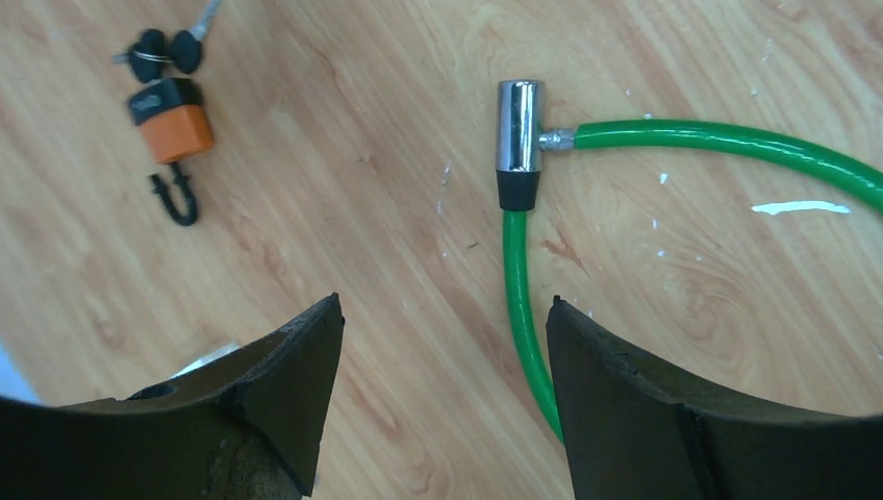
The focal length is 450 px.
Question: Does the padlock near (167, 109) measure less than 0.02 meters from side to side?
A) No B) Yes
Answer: A

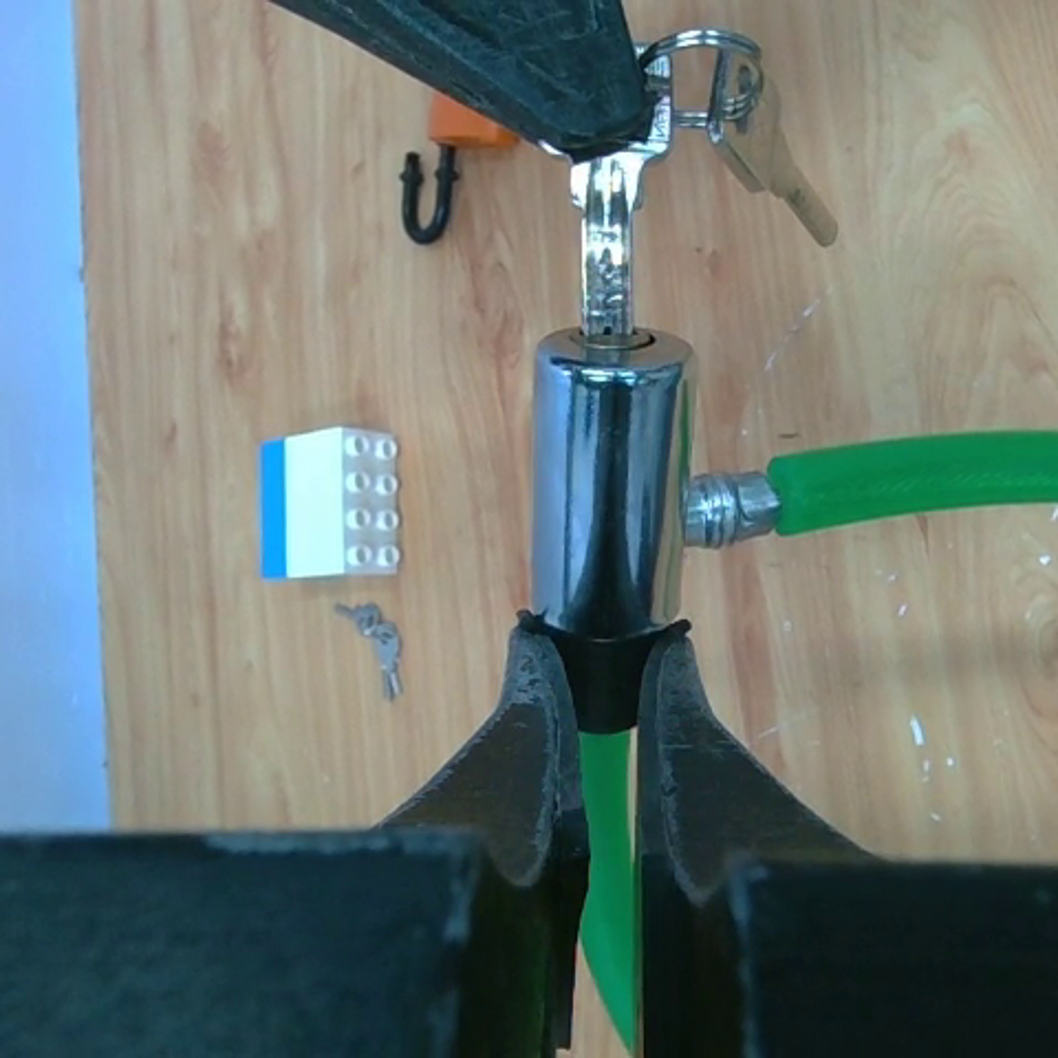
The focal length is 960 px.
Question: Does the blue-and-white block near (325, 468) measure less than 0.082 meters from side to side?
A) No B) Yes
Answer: B

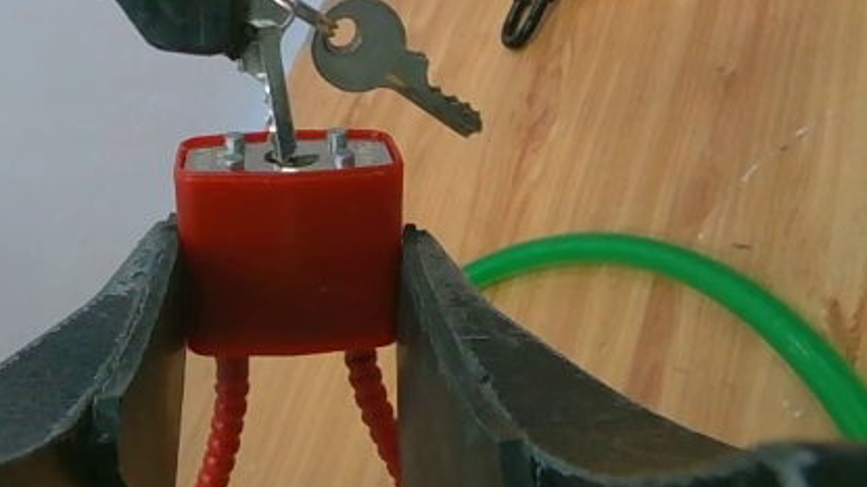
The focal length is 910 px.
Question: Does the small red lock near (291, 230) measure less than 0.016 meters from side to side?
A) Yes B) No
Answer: B

